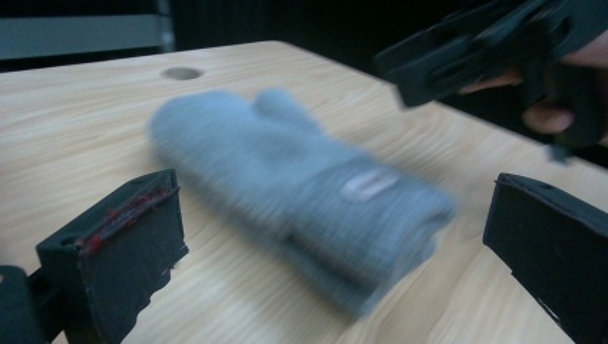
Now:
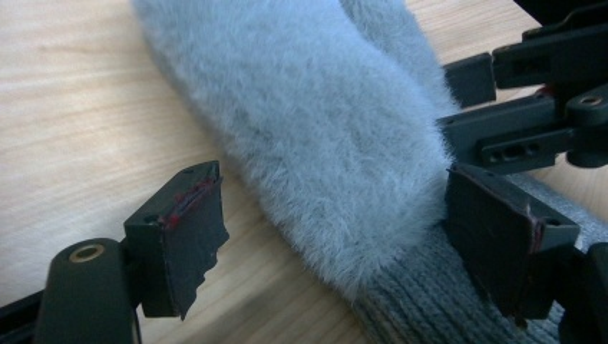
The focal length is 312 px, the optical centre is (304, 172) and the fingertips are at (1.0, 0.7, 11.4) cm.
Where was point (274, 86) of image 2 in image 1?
[221, 143]
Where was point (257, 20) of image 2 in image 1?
[209, 122]
